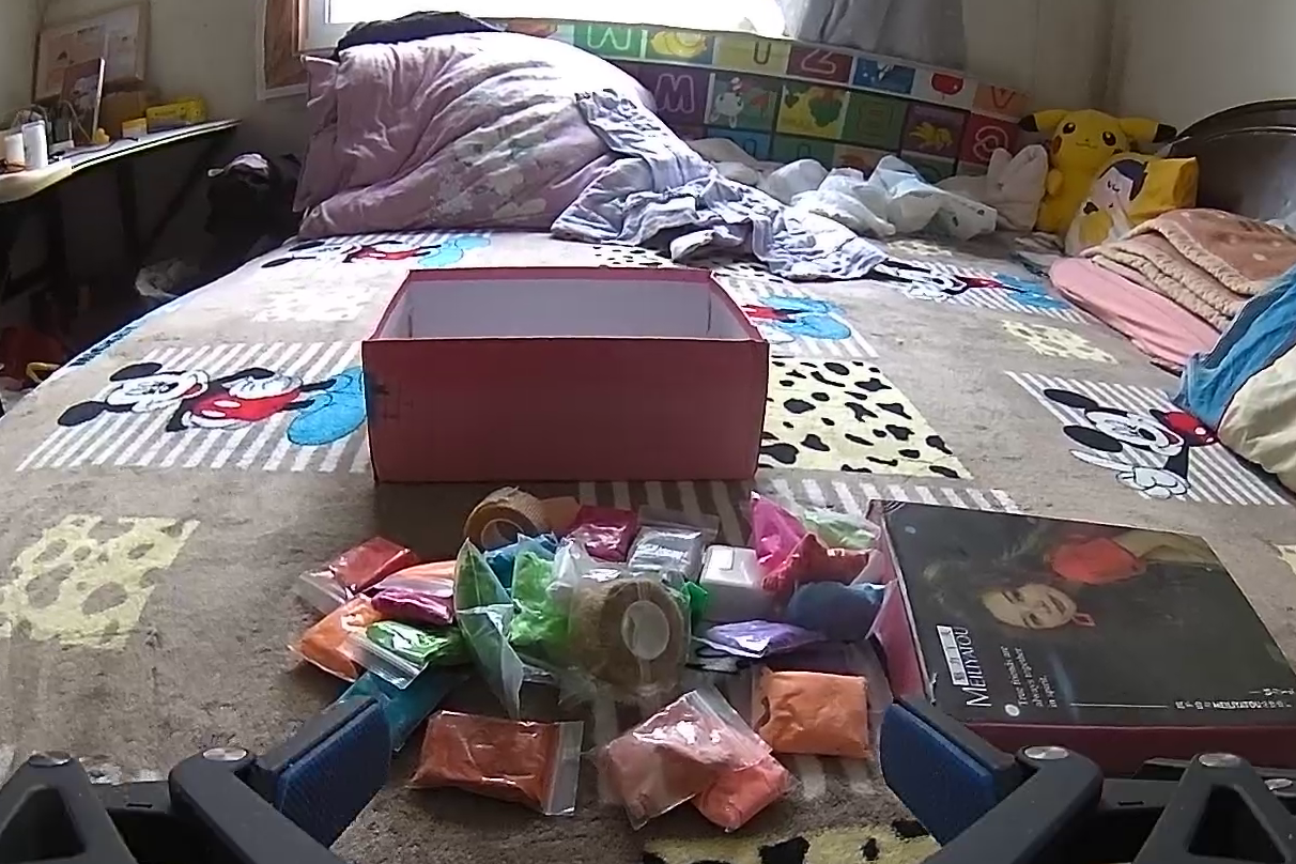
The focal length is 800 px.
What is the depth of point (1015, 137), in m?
1.817
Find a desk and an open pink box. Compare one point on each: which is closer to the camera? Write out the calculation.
Desk: at (66, 173), depth ≈ 101.2 cm
Open pink box: at (562, 378), depth ≈ 53.0 cm
Comparison: 53.0 < 101.2
Closer to the camera: open pink box
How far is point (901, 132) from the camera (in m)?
1.827
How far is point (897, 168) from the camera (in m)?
1.658
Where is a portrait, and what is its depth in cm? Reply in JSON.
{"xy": [1082, 623], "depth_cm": 41.6}
